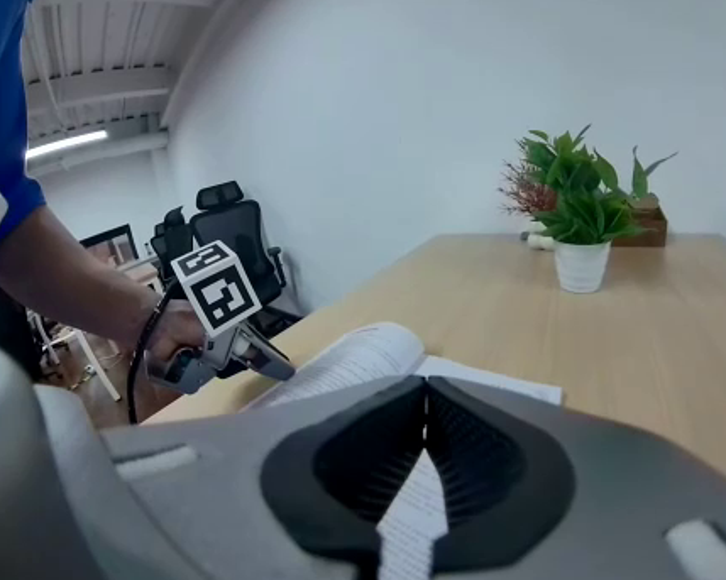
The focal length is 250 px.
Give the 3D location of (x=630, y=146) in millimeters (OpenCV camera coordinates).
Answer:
(742, -394, 396)

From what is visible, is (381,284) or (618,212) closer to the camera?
(618,212)

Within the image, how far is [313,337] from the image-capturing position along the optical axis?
1.555 feet

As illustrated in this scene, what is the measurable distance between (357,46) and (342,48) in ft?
0.318

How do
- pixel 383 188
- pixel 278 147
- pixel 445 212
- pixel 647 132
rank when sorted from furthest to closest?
pixel 278 147 → pixel 383 188 → pixel 445 212 → pixel 647 132

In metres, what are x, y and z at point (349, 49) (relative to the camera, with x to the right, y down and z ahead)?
(-0.123, -1.045, 0.858)

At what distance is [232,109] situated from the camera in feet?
5.408

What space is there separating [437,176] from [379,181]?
284 mm

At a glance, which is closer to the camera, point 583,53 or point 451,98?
point 583,53

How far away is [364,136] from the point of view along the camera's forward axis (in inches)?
39.72

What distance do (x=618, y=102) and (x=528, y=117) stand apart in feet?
0.934

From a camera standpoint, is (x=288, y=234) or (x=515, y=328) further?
(x=288, y=234)

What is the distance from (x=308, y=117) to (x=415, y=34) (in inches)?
27.61

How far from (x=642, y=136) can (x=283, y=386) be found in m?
1.032

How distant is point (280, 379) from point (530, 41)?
1.057m

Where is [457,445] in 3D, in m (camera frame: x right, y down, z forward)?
(0.031, 0.058, 0.084)

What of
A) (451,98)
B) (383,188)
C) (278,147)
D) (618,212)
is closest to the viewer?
(618,212)

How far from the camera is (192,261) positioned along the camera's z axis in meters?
0.270

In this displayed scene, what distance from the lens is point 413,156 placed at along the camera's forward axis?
0.898 meters

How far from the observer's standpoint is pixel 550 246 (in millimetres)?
537

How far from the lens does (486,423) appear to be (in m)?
0.069

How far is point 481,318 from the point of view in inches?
15.30

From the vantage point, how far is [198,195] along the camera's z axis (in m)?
1.739
